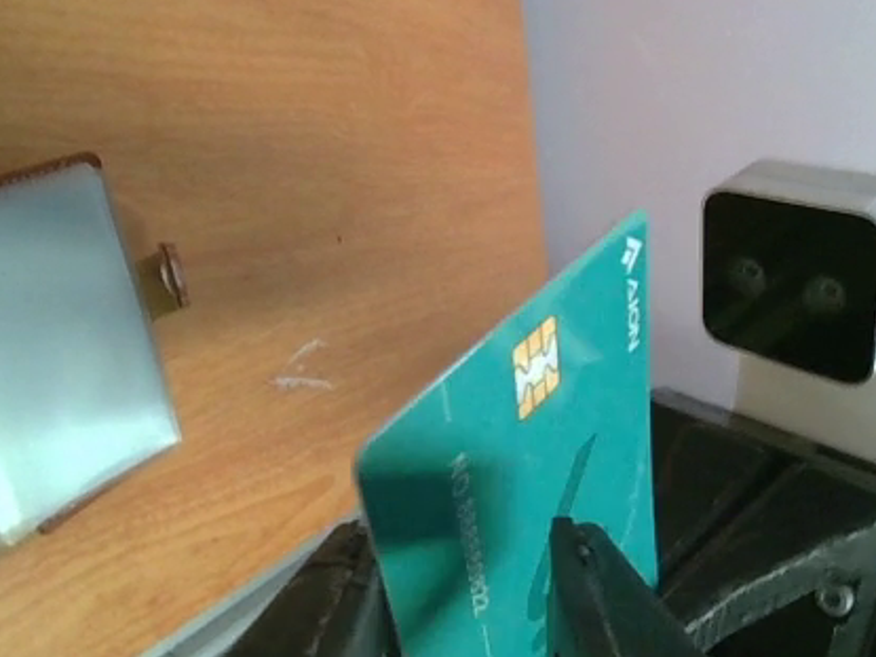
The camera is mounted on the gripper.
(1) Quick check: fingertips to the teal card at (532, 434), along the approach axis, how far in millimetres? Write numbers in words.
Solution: Twelve millimetres.
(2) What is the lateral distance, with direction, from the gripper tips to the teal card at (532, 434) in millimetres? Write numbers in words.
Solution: Right by eight millimetres.
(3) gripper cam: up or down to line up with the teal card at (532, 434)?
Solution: Up.
